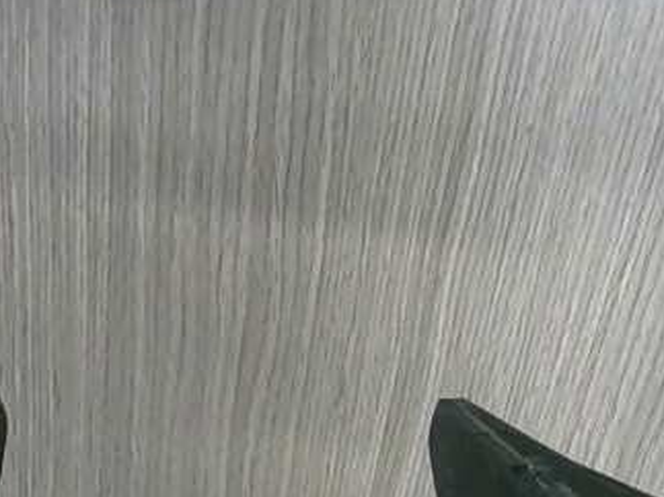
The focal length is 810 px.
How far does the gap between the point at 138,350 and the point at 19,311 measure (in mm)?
40

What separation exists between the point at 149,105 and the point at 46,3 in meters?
0.038

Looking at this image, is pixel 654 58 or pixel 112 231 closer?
pixel 654 58

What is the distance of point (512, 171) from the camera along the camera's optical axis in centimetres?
21.1

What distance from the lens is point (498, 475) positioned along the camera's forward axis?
0.116 meters

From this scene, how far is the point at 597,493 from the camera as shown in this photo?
0.099 m

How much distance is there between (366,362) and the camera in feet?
0.762

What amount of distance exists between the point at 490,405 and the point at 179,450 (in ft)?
0.316

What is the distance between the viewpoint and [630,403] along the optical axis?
227 millimetres

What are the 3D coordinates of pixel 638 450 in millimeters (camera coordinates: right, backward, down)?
(85, -231, 57)

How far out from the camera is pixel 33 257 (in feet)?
0.769

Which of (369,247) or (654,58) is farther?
(369,247)

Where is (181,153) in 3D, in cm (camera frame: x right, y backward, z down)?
(-4.1, -21.9, -2.6)

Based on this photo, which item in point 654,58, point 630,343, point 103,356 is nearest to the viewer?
point 654,58

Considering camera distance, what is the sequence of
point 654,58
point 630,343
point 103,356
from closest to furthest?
point 654,58
point 630,343
point 103,356

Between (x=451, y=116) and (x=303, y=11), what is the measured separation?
4.5cm

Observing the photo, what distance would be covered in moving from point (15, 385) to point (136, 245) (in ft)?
0.220

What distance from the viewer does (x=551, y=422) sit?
231mm

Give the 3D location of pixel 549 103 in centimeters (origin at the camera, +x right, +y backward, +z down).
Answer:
(5.2, -20.5, -3.5)

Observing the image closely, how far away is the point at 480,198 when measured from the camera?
21.4cm

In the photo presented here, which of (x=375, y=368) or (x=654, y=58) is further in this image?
(x=375, y=368)

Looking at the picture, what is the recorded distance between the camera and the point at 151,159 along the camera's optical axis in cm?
22.1

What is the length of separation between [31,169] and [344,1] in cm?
9.9
